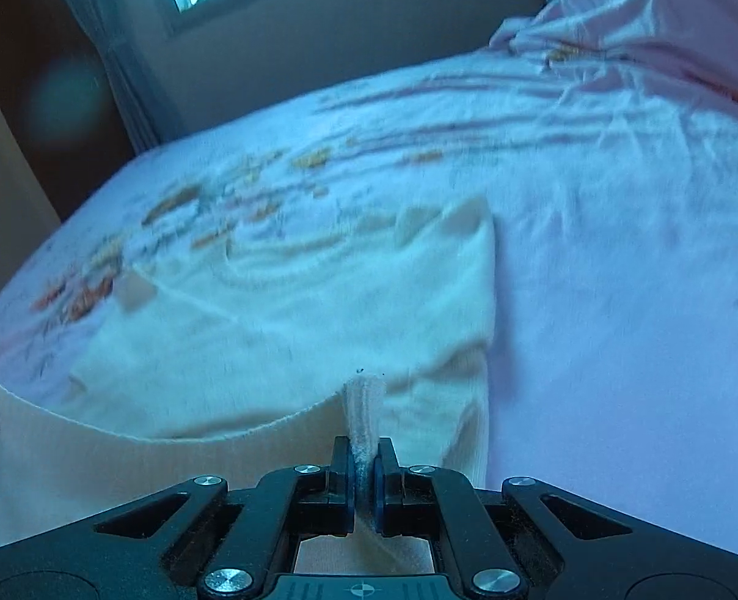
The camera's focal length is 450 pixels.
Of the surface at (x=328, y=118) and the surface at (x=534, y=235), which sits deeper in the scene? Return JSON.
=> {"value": "surface at (x=328, y=118)"}
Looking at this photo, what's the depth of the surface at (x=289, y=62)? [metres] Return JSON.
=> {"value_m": 1.735}
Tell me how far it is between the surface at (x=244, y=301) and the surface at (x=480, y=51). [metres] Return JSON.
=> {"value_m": 0.989}
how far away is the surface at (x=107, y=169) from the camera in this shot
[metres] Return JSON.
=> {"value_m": 2.115}
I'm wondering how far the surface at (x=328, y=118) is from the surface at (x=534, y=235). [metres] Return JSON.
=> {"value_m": 0.619}
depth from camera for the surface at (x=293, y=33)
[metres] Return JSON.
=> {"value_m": 1.669}
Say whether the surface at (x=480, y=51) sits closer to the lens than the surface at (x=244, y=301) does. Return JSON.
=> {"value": false}
